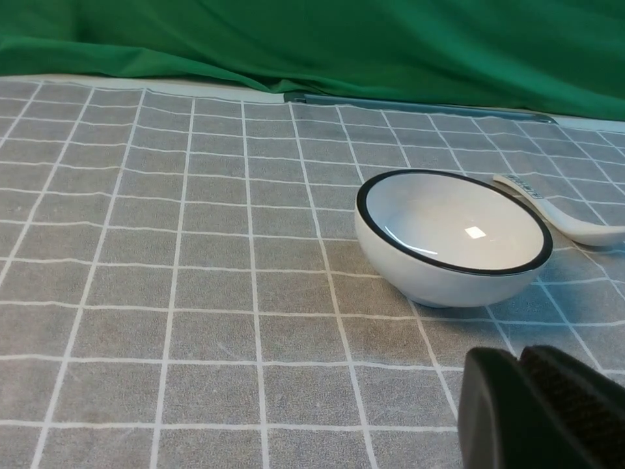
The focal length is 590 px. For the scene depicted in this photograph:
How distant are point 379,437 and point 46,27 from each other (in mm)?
520

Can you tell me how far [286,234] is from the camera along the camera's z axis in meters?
0.409

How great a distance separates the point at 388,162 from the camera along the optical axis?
1.732 ft

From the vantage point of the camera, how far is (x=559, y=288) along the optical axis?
0.402m

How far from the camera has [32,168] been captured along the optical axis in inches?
17.15

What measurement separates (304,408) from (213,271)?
11.6 centimetres

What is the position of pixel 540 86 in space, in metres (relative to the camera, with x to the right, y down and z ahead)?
(0.249, -0.162, 0.663)

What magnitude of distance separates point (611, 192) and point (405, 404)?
344 mm

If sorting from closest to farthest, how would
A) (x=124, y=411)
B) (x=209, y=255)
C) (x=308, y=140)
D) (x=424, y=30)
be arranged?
(x=124, y=411), (x=209, y=255), (x=308, y=140), (x=424, y=30)

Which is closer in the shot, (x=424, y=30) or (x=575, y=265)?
(x=575, y=265)

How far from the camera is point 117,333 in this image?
309 mm

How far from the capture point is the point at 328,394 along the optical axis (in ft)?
0.972

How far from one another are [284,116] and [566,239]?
0.278 m

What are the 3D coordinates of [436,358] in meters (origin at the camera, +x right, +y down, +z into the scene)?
(0.068, 0.069, 0.329)

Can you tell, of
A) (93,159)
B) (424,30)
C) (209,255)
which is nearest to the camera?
(209,255)

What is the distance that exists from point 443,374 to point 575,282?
14.5 cm

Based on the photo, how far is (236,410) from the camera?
0.916 ft

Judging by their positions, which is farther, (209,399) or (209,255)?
(209,255)

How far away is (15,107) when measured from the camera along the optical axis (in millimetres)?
517

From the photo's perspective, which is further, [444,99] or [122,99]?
[444,99]

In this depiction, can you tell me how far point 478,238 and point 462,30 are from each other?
32.5cm

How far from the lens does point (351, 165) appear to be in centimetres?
51.4

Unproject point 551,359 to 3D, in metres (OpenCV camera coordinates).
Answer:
(0.043, 0.023, 0.109)
